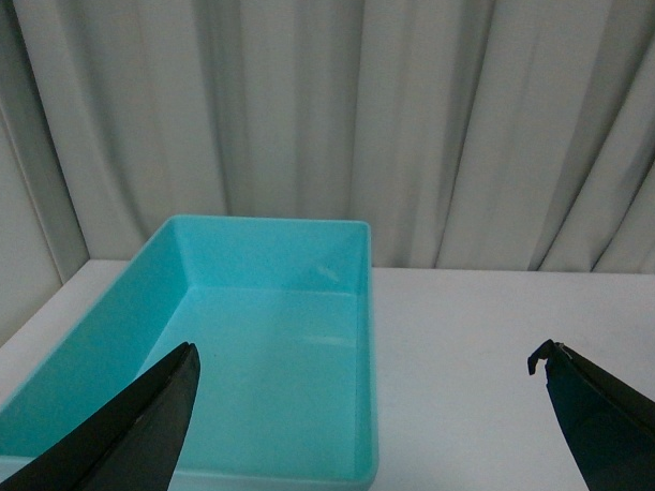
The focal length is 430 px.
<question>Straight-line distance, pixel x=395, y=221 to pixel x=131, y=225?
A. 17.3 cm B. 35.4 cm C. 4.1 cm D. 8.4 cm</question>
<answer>B. 35.4 cm</answer>
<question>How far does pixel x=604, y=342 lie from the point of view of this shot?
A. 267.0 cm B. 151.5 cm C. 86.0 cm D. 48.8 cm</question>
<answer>D. 48.8 cm</answer>
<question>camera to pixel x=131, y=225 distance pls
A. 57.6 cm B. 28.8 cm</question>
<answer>A. 57.6 cm</answer>
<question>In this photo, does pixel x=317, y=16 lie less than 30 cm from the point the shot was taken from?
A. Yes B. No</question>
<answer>B. No</answer>
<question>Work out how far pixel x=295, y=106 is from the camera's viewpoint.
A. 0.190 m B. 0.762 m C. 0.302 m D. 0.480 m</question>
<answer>D. 0.480 m</answer>
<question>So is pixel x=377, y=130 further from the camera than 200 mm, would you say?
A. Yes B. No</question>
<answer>A. Yes</answer>
